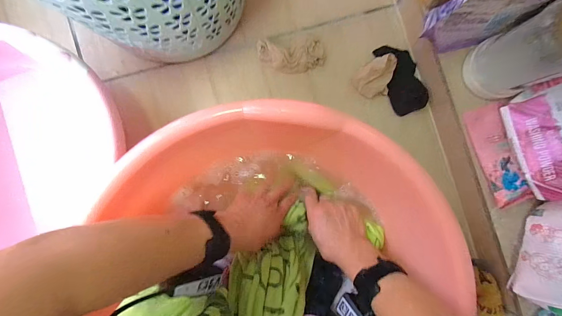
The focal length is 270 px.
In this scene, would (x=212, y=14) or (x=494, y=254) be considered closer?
(x=212, y=14)

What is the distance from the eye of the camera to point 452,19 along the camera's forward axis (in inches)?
15.76

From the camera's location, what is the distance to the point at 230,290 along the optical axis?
0.362 m

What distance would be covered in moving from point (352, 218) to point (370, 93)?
0.243 m

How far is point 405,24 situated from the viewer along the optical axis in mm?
524

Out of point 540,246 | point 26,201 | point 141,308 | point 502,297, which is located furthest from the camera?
point 26,201

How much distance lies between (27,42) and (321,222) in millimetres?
613

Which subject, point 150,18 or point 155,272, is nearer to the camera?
point 155,272

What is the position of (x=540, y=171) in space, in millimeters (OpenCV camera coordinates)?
(383, 19, 396)

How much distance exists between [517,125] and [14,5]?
35.26 inches

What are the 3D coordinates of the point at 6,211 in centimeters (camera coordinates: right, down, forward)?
(-52.1, 10.2, 50.9)

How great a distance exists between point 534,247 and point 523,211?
0.221ft

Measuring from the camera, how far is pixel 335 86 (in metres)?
0.517

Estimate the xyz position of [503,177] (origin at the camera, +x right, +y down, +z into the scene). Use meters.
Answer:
(0.360, 0.032, 0.435)

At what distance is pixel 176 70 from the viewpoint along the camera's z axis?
0.499 m

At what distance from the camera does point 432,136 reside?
530 millimetres

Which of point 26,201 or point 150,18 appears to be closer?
point 150,18

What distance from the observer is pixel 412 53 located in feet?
1.736

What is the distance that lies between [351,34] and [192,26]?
1.026ft

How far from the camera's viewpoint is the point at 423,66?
0.514 m

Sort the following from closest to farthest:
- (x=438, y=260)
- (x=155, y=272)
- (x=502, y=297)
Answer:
(x=155, y=272), (x=438, y=260), (x=502, y=297)

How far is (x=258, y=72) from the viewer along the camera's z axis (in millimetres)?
511

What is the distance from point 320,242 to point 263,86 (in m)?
0.300
